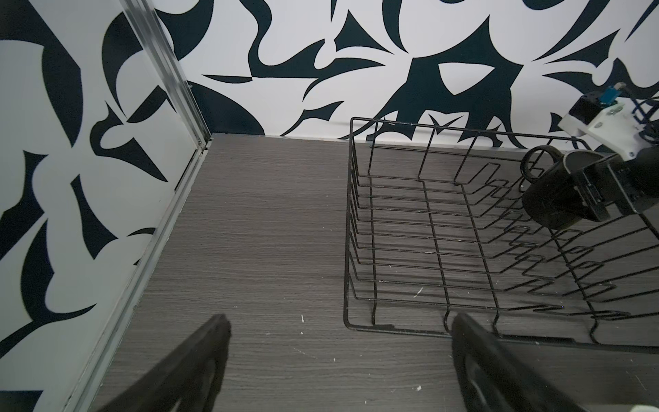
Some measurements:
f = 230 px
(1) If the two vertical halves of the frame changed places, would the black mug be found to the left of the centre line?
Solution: yes
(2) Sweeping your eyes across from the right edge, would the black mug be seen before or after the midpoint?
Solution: before
